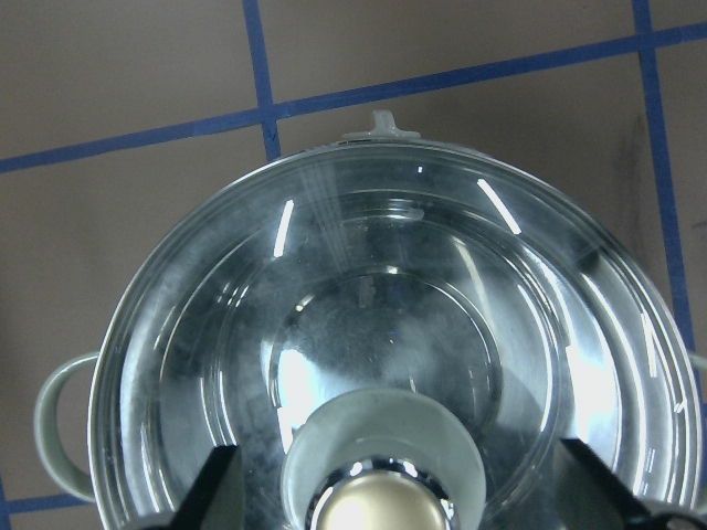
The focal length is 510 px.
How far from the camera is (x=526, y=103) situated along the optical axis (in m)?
0.33

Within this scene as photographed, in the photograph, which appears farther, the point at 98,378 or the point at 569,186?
the point at 569,186

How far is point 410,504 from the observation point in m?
0.16

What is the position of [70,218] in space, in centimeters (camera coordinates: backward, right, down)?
(-35.2, -20.0, -3.0)

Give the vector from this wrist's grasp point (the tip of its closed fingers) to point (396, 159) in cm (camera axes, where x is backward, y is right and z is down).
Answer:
(-5.6, 0.4, -10.3)

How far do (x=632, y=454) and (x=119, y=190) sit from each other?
0.34 meters

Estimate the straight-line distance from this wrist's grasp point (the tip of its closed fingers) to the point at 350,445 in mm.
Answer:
21

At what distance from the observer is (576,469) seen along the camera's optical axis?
4.89 inches

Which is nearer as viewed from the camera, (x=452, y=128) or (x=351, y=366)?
(x=351, y=366)

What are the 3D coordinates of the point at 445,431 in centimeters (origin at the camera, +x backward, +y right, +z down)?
(-18.8, 3.1, 6.2)

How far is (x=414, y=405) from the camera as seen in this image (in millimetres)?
191

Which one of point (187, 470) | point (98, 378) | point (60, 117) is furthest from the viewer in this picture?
point (60, 117)

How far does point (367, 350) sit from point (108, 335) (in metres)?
0.13

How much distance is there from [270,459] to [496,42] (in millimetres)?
287

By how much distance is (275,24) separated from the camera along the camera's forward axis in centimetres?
33.5

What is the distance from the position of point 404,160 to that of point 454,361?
0.13 metres

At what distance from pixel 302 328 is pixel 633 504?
7.90 inches

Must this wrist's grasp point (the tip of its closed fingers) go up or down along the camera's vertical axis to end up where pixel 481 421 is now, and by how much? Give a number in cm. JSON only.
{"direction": "down", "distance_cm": 2.9}

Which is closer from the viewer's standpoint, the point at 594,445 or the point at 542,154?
the point at 594,445

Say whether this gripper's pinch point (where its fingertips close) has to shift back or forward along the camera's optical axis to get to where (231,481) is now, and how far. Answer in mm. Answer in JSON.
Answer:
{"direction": "back", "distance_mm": 33}

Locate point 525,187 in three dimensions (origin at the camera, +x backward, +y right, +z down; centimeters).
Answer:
(-20.9, 6.8, -3.1)

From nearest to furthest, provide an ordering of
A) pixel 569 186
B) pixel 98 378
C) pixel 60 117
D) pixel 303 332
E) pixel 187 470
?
pixel 98 378 < pixel 187 470 < pixel 303 332 < pixel 569 186 < pixel 60 117

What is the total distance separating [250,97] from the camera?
339 millimetres

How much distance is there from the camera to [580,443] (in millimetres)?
135

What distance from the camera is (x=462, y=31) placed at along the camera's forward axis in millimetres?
327

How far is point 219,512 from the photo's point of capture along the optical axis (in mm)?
114
